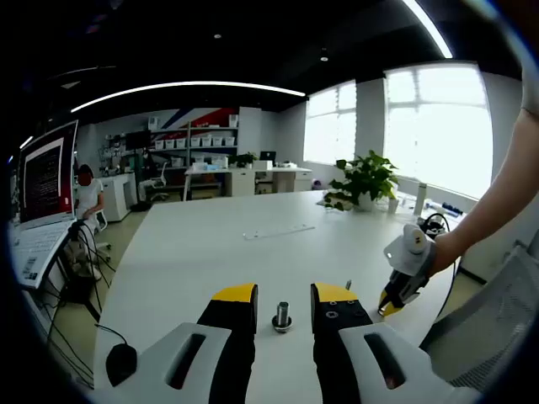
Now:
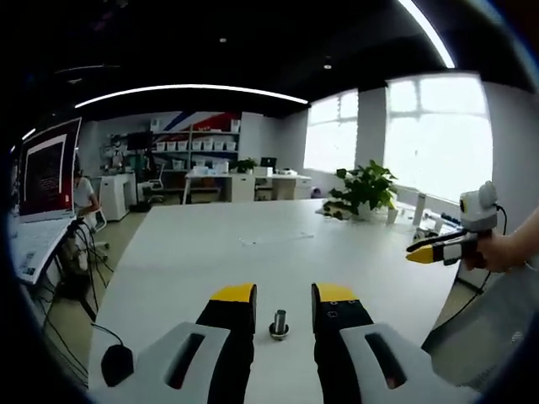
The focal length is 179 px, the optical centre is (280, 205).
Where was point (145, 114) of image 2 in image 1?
[142, 114]
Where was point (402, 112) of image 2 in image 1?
[400, 102]
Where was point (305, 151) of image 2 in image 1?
[304, 144]
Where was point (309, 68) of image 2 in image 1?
[307, 62]
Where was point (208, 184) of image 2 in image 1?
[208, 180]
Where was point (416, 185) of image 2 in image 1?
[416, 175]
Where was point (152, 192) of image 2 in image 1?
[154, 190]
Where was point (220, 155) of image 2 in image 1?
[219, 150]
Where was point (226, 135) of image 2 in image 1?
[224, 131]
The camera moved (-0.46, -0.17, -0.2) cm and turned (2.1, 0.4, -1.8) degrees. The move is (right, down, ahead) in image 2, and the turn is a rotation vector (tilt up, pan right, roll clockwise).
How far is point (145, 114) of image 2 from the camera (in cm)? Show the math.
Same point in image 1: (142, 114)
Lens distortion: too large to triangulate
Depth ≈ 431.6 cm
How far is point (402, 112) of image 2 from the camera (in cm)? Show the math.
Same point in image 1: (400, 102)
Lens distortion: too large to triangulate
Depth ≈ 213.9 cm
